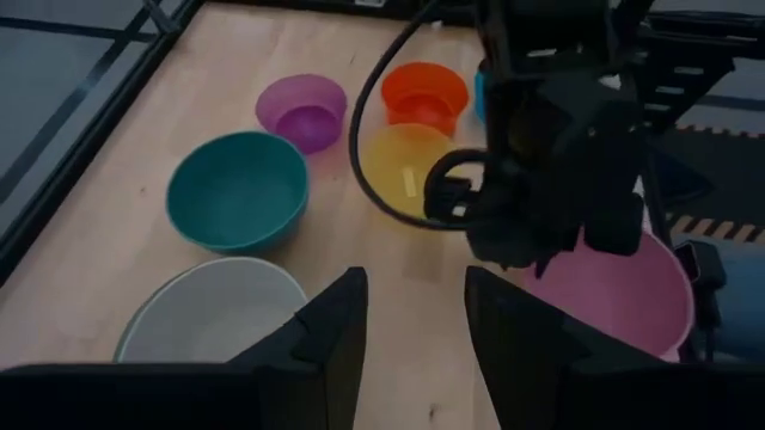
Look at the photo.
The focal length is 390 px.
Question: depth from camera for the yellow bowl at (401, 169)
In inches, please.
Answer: 20 in

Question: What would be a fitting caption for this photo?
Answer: Colorful bowls sit on a wooden table beneath black robotic grippers.

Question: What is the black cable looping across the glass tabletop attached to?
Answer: The tabletop is wood, not glass; the cable is on the black robotic arm.

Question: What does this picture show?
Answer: A dim view from a gripper shows a light wooden table with bowls and cups in several colors, while another black robotic arm with a looping cable reaches in over a pink bowl.

